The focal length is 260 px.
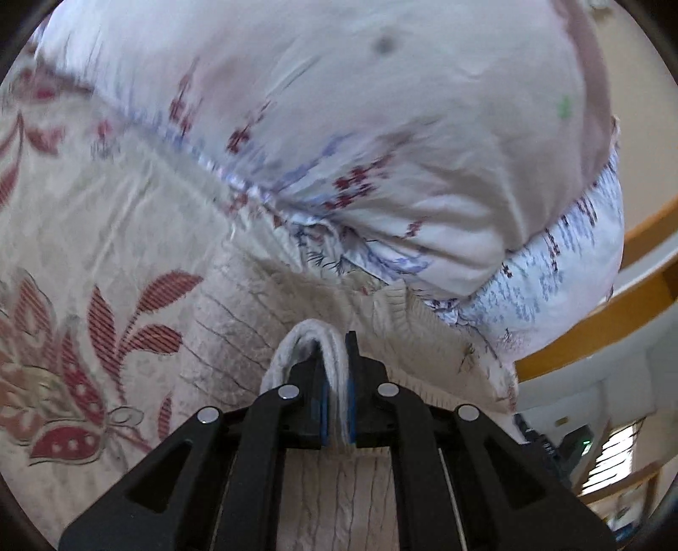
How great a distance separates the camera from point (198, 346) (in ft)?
0.290

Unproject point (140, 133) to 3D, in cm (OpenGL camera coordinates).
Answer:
(-12.5, 9.1, -11.0)

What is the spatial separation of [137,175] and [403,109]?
14.4 cm

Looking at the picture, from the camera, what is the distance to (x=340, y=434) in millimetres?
79

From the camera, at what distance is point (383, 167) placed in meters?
0.127

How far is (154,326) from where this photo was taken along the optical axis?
0.093m

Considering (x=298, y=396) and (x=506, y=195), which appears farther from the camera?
(x=506, y=195)

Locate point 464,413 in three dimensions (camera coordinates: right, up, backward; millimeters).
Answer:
(38, -41, -64)

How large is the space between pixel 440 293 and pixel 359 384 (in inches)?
7.46

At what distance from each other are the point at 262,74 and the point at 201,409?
5.12 inches

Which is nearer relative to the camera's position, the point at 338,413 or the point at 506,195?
the point at 338,413

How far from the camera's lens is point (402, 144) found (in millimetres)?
116

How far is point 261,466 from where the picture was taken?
0.155ft

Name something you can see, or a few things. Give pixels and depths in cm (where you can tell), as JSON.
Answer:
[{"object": "cream knit sweater", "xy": [237, 322], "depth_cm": 9.8}, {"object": "bed", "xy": [127, 204], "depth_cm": 9.8}, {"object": "bulky pale duvet", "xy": [360, 106], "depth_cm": 9.9}, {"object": "floral bedspread", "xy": [85, 237]}]

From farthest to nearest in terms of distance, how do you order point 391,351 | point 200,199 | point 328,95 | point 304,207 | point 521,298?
point 521,298 > point 391,351 > point 304,207 > point 200,199 > point 328,95

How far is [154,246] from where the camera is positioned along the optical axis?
0.344ft

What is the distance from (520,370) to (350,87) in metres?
1.995

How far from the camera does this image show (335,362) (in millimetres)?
92
